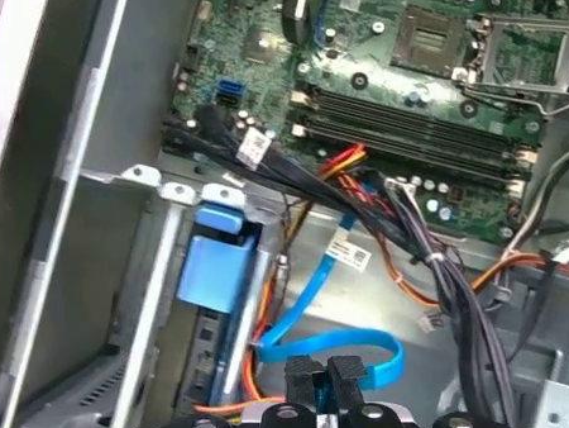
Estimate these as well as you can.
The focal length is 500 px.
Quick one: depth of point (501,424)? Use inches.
~4.3 inches
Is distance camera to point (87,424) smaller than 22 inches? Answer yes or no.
yes
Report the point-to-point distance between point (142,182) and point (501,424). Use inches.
~5.8 inches
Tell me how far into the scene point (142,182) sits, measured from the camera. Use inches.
~7.8 inches
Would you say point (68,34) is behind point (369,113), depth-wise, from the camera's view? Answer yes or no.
no
